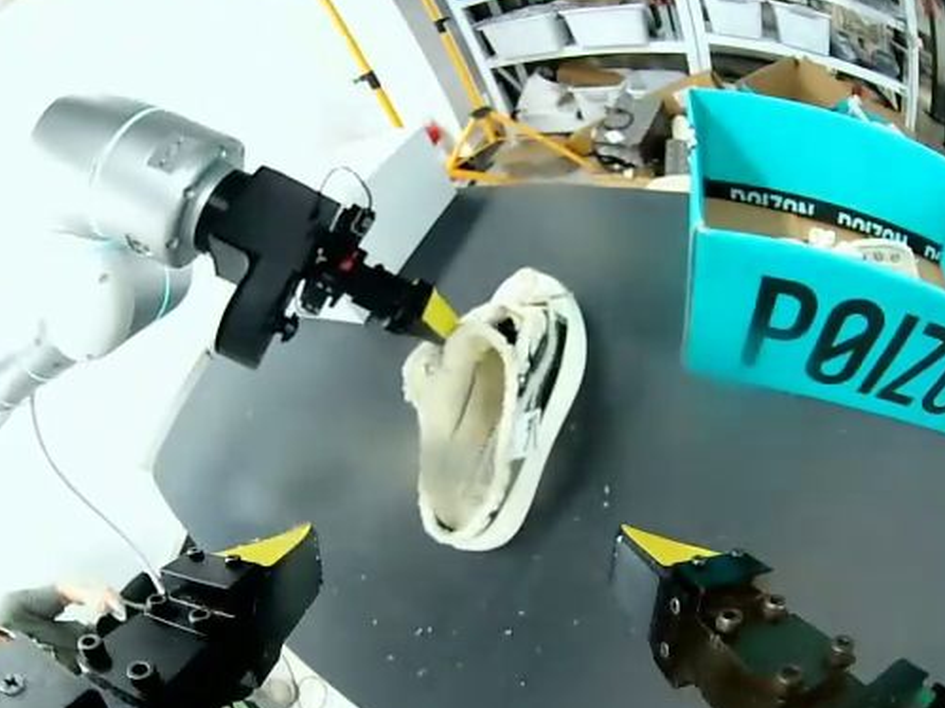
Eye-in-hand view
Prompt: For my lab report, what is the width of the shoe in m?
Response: 0.135

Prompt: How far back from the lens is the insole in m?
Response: 0.320

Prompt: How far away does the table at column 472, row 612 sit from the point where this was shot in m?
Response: 0.283

